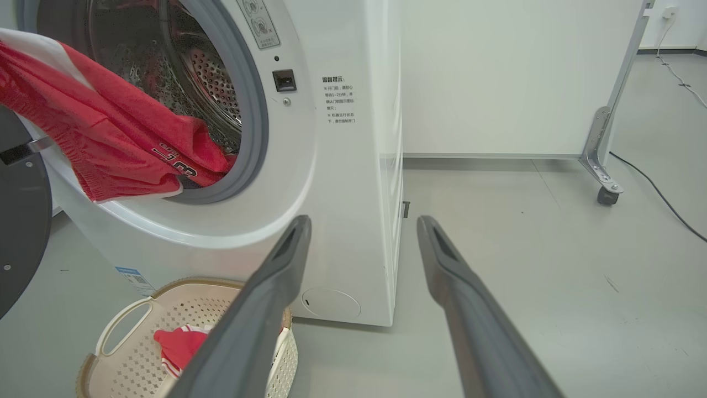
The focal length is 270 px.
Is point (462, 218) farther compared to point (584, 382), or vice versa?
point (462, 218)

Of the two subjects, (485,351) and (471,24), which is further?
(471,24)

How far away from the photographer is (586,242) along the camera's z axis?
648mm

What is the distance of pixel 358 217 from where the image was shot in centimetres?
36.1

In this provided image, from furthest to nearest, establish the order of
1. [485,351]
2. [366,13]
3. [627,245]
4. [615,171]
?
[615,171] → [627,245] → [366,13] → [485,351]

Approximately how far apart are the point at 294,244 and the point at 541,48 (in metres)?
0.889

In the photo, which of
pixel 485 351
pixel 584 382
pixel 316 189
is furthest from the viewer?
pixel 584 382

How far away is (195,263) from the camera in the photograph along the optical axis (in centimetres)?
49.1

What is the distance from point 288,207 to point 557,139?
2.836 ft

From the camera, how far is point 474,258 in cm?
65.7

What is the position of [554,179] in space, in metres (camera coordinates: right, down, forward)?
(0.659, -0.134, 0.868)

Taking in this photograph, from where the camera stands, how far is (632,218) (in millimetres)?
689

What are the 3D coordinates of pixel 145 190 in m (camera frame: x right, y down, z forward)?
(-0.267, -0.038, 0.339)

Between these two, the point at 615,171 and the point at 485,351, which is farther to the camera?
the point at 615,171

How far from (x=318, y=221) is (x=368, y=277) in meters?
0.131

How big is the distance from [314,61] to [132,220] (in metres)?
0.430

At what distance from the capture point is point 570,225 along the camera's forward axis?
27.63 inches

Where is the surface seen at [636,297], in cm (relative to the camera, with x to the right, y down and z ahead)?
(57.4, 15.6, 51.9)

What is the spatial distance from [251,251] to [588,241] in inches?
30.70

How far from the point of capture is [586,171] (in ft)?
2.893

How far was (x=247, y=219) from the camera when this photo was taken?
16.69 inches

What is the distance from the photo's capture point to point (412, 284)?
623 mm

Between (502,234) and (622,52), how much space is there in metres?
0.541
